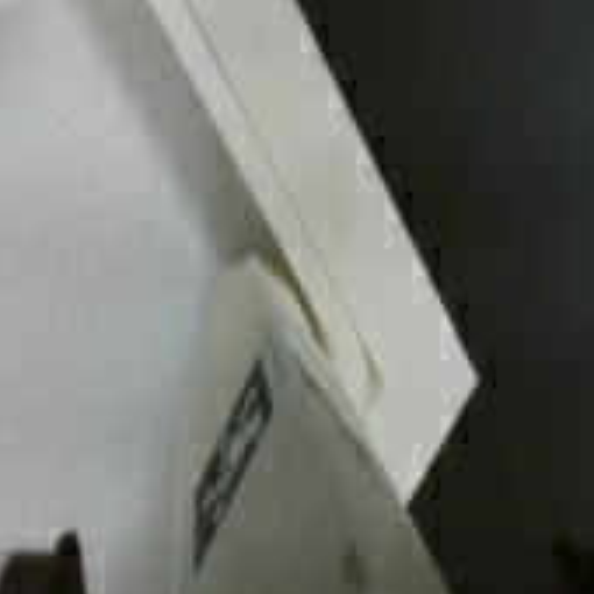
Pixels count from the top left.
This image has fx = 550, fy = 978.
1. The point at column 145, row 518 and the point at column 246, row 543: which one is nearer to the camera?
the point at column 246, row 543
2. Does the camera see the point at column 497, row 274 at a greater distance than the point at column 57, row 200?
yes
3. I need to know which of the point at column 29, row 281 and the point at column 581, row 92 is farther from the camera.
the point at column 581, row 92
